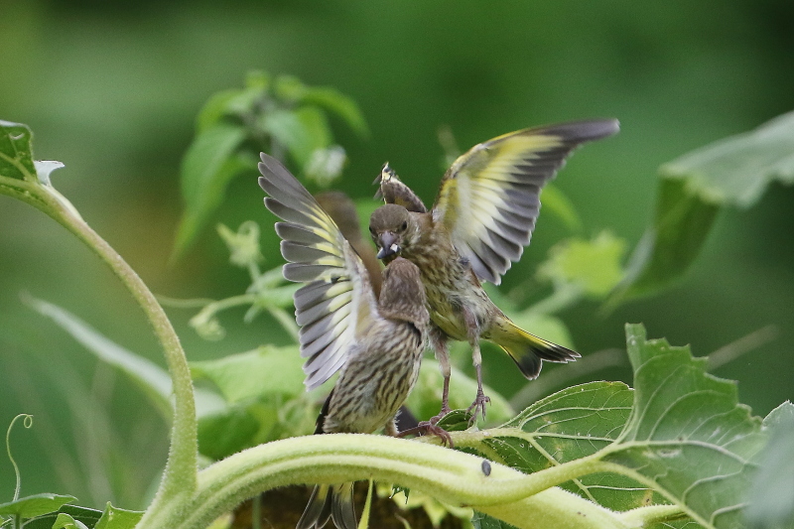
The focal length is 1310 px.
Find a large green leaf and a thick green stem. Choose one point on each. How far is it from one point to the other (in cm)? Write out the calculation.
Large green leaf: pixel (639, 439), depth ~ 43.7 cm
Thick green stem: pixel (158, 320), depth ~ 45.8 cm
Offset across the image ~ 16.9 cm
Depth offset = 45.8 - 43.7 = 2.1 cm
Distance = sqrt(offset across the image**2 + depth offset**2) = sqrt(16.9**2 + 2.1**2) = 17.0 cm
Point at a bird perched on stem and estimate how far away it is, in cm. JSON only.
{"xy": [345, 330], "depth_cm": 53.1}
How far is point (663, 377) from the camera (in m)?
0.43
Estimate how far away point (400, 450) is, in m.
0.45
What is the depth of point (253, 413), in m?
0.75
